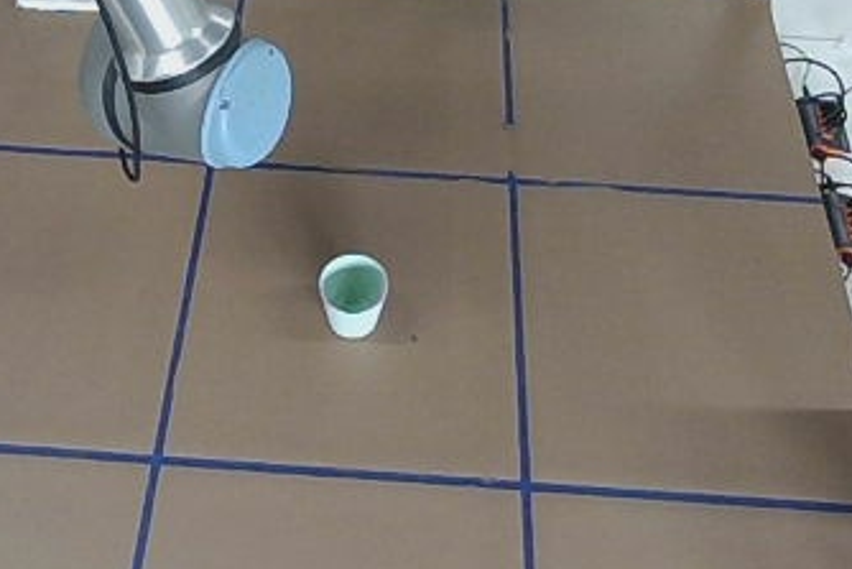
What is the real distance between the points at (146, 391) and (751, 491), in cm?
66.6
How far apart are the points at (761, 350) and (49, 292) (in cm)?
84.6
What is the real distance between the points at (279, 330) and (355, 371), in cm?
10.4
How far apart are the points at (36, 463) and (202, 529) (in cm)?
19.7
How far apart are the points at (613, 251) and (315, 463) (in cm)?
45.7
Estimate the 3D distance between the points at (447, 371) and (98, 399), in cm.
39.8
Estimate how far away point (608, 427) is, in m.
1.044
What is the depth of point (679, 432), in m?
1.040
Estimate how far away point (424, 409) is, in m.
1.057
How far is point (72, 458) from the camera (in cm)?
102.4
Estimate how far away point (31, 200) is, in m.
1.223
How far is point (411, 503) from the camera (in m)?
0.998
